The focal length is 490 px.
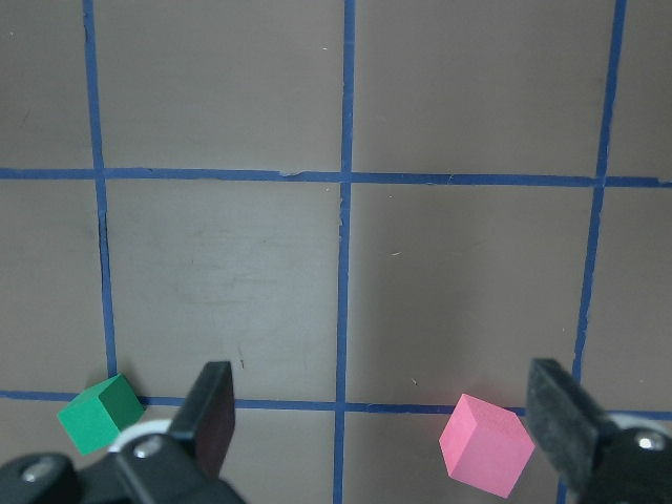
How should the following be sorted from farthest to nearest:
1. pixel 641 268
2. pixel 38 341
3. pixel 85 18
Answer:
pixel 38 341, pixel 641 268, pixel 85 18

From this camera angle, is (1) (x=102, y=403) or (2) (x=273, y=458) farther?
(2) (x=273, y=458)

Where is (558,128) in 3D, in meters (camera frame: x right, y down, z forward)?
(0.197, -0.112, 0.452)

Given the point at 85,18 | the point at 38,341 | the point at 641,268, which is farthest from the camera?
the point at 38,341

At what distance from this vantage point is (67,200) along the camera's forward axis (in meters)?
0.48

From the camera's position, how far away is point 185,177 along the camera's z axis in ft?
1.54

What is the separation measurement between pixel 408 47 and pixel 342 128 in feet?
0.30

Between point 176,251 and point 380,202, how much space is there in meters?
0.20

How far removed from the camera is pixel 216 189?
47.1cm

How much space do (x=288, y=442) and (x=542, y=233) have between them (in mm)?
336

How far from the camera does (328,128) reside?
457 mm

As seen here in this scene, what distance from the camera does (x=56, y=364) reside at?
20.12 inches

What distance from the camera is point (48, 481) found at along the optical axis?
0.09 meters

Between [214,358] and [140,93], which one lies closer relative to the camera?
[140,93]

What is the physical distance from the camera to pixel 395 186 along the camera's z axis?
46.6 centimetres

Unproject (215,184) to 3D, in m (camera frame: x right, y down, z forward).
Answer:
(-0.123, -0.063, 0.470)

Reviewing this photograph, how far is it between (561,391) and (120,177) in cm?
45.4

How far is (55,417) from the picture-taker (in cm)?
52.2

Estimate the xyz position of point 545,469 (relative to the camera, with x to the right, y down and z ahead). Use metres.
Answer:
(0.212, 0.232, 0.518)

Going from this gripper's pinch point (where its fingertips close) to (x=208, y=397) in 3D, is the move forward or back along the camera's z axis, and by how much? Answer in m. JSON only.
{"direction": "back", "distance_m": 0.038}

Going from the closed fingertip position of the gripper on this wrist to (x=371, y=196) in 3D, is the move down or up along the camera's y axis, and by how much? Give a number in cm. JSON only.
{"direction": "up", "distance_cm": 9.0}

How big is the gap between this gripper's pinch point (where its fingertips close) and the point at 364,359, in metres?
0.35

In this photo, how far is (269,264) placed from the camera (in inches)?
19.05

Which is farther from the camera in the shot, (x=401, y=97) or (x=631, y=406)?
(x=631, y=406)

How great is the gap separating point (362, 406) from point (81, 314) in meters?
0.30

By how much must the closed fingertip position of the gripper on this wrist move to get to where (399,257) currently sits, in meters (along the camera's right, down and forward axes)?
(0.042, -0.031, 0.320)

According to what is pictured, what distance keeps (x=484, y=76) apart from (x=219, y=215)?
279 millimetres
